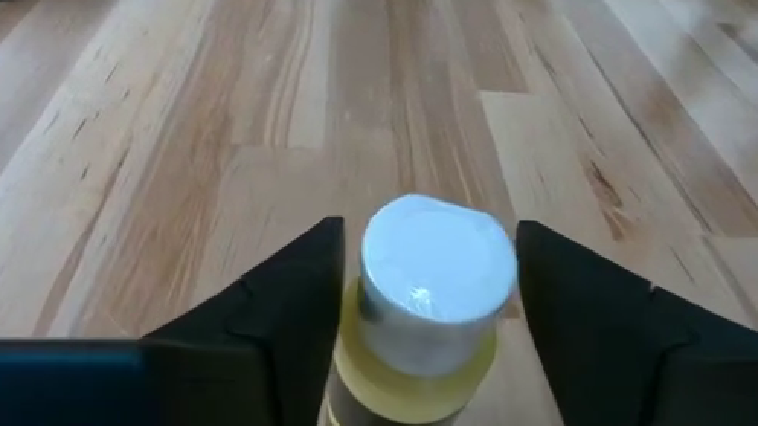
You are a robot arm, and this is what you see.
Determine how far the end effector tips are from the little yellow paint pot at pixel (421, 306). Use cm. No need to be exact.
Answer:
Roughly 3 cm.
